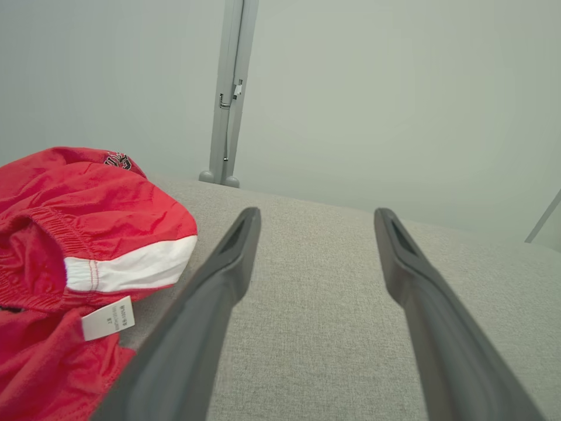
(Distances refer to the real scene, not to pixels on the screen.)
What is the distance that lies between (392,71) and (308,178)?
1.070ft

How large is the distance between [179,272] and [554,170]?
0.95 m

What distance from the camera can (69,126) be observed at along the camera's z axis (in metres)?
0.72

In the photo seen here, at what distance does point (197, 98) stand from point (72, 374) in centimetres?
61.2

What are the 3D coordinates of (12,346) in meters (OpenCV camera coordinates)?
(-0.157, 0.080, 0.174)

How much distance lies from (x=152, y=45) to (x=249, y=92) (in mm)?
225

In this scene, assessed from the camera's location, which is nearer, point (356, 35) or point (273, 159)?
point (356, 35)

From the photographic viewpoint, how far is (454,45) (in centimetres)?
57.6

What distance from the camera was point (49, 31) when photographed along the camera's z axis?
616 mm

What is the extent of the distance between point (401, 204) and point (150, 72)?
708 millimetres

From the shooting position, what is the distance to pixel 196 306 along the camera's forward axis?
6.8 centimetres

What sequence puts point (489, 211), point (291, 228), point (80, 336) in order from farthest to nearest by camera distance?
point (489, 211)
point (291, 228)
point (80, 336)

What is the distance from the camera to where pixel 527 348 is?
0.28 meters

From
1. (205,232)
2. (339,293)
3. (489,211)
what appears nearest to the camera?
(339,293)

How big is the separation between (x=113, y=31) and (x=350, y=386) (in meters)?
0.77

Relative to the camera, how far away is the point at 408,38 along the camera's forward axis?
22.81 inches

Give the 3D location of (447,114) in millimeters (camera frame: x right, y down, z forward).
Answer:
(408, -235, 647)

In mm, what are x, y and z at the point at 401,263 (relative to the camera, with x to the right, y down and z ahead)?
(33, 14, 76)

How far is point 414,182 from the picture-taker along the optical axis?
741 mm

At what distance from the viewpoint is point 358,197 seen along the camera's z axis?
0.78m

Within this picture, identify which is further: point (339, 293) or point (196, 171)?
point (196, 171)

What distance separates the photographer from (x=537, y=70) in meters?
0.58

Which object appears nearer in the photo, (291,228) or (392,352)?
(392,352)
